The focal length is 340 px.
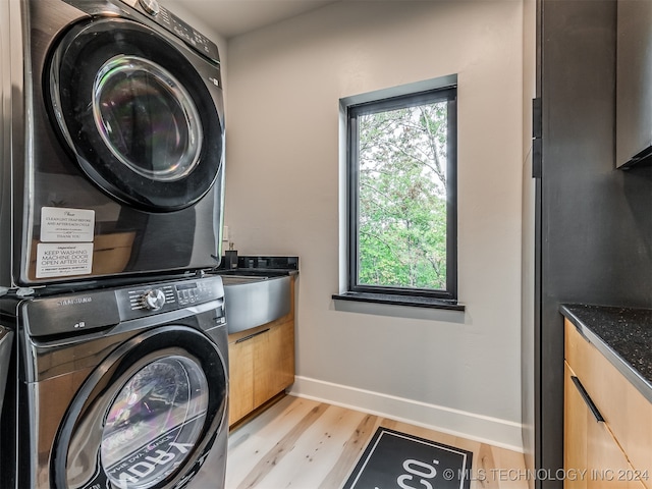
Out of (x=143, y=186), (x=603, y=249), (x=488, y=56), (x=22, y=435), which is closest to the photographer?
(x=22, y=435)

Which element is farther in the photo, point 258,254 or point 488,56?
point 258,254

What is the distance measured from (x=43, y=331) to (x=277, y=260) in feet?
5.38

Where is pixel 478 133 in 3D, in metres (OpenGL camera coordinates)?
(0.84, 0.61, -1.85)

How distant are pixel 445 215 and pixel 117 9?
179 cm

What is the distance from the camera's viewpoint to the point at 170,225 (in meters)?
1.10

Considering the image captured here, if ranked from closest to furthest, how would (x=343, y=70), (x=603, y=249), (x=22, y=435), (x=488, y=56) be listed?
1. (x=22, y=435)
2. (x=603, y=249)
3. (x=488, y=56)
4. (x=343, y=70)

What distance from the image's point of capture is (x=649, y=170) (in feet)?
3.67

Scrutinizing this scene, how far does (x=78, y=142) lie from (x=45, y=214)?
0.19 meters

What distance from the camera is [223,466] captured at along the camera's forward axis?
1.26m

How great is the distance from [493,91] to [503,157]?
365 millimetres

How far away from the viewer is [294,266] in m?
2.34

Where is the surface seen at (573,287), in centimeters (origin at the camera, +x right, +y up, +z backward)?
(87, -15, -119)

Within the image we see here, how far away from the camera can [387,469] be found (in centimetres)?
158

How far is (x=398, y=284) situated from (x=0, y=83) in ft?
6.51

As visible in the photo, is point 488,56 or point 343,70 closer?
point 488,56

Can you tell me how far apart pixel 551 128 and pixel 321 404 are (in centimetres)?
198

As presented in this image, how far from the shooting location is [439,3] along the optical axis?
1922 millimetres

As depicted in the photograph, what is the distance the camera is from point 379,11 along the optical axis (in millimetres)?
2076

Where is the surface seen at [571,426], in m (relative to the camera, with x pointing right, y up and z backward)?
(0.79, -0.59, -1.08)

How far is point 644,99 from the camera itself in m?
0.96

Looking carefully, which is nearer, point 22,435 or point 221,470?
point 22,435

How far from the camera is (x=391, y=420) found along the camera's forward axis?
2.03m
